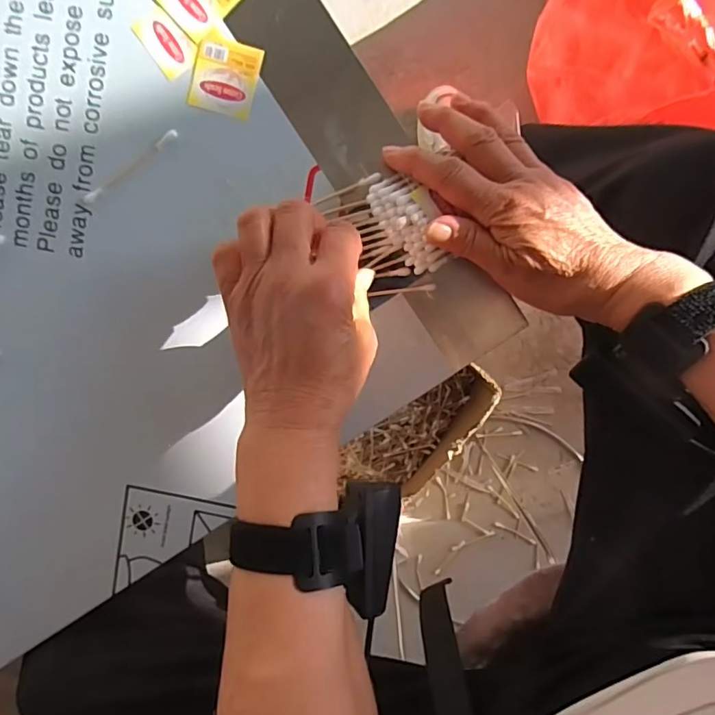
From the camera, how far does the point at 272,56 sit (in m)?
0.32

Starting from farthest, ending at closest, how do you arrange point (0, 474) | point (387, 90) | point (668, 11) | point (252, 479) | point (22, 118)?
point (387, 90) > point (668, 11) > point (0, 474) > point (22, 118) > point (252, 479)

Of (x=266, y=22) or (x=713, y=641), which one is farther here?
(x=266, y=22)

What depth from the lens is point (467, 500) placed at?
2.657ft

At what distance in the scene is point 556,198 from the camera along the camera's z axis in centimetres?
28.9

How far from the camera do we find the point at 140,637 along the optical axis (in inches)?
14.59

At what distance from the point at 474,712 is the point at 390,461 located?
422 millimetres

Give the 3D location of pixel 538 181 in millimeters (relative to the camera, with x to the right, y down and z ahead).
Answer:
(105, -101, 294)

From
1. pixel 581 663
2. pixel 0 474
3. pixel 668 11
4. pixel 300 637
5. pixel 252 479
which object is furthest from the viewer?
pixel 668 11

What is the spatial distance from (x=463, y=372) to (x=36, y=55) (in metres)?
0.59

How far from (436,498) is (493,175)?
61.1cm

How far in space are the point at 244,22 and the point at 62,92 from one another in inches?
4.88

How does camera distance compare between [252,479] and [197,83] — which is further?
[197,83]

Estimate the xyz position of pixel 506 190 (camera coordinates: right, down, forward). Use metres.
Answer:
(0.083, -0.094, 0.284)

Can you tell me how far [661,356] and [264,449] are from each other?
0.690 feet

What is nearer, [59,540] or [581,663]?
[581,663]

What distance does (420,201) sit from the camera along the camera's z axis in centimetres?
30.6

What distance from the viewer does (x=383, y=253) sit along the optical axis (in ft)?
1.06

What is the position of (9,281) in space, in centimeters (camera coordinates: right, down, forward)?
(-23.0, -5.0, 33.7)

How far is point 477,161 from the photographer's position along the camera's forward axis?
30.4 cm

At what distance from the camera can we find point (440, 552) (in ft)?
2.68

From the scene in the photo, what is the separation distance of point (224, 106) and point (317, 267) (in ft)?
0.47

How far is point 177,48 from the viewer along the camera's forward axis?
31.8cm
